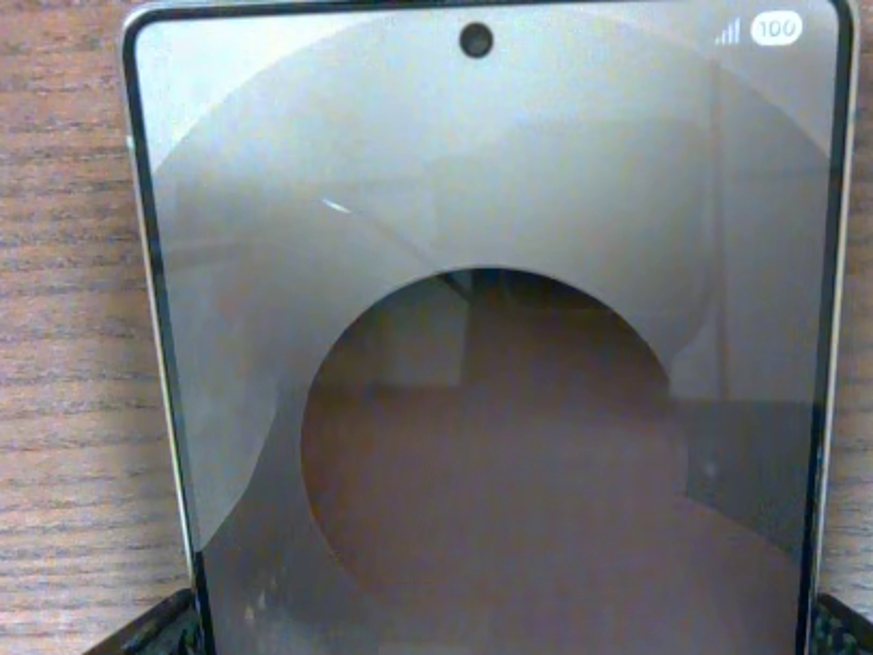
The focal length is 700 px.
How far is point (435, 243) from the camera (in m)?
0.076
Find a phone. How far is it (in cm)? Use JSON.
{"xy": [495, 200], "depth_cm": 7.4}
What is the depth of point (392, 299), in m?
0.077
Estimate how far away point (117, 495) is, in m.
0.093
